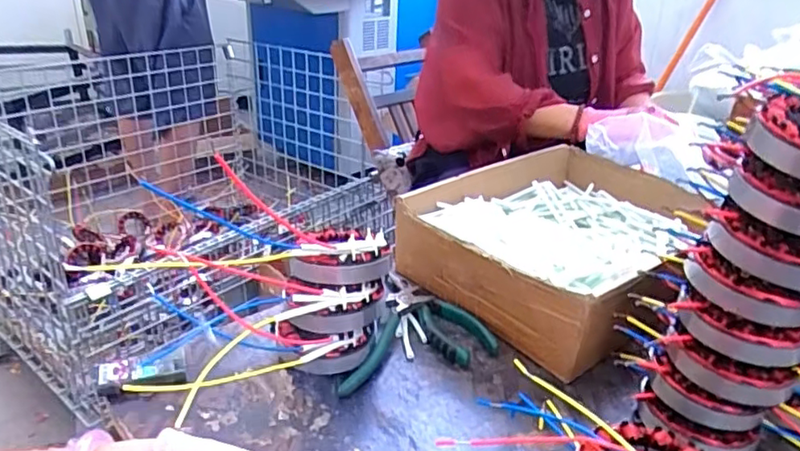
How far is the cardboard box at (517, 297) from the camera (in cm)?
69.0
